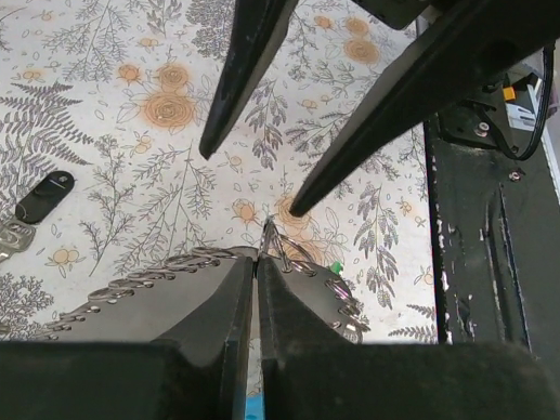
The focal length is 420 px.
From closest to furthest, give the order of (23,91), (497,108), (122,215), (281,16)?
(281,16) < (122,215) < (23,91) < (497,108)

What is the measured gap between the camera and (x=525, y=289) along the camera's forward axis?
1.086 feet

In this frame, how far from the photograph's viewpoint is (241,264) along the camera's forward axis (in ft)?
0.440

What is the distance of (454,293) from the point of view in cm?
32.0

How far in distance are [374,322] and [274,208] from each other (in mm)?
111

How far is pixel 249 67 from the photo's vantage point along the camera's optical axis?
12.2 centimetres

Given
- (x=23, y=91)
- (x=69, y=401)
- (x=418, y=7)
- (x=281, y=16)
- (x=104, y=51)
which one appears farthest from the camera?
(x=104, y=51)

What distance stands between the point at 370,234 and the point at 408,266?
0.037 m

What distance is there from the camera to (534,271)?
341 mm

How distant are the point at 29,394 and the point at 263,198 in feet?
0.991

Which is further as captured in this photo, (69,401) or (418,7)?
(418,7)

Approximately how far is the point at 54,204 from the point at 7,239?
0.126 feet

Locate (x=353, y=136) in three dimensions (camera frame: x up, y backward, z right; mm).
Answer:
(21, -125, 21)

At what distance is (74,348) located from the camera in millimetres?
34

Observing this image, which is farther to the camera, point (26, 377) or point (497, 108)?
point (497, 108)

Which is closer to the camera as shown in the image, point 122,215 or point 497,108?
point 122,215

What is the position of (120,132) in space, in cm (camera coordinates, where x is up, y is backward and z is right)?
(6.3, -33.8, -13.0)

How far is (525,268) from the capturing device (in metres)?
0.340

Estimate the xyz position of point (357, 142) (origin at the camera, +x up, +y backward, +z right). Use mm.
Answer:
(20, -124, 23)

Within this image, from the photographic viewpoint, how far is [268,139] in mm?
363

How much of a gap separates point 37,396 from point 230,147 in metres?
0.327

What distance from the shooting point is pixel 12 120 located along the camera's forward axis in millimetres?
323

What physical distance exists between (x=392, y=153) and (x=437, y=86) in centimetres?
28.1
